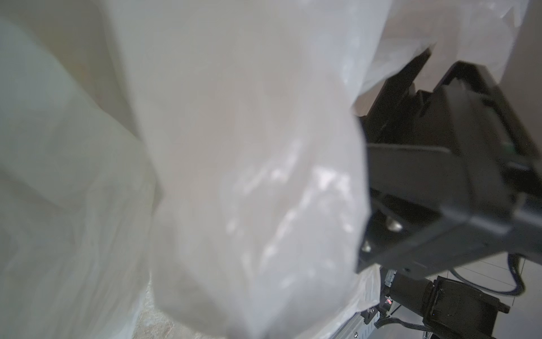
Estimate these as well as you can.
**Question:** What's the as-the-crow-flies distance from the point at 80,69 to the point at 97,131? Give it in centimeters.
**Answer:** About 3.0 cm

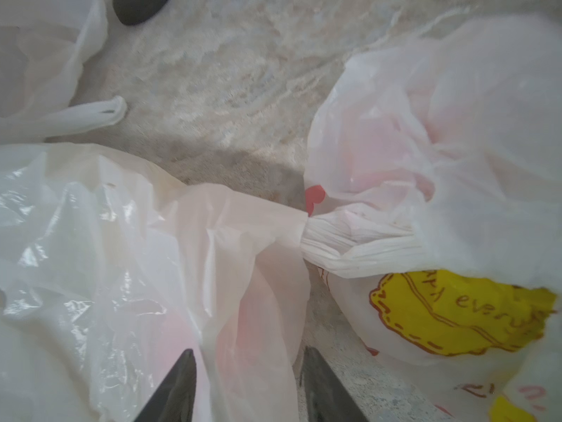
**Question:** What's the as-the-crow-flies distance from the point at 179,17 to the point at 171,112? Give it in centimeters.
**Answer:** About 16.4 cm

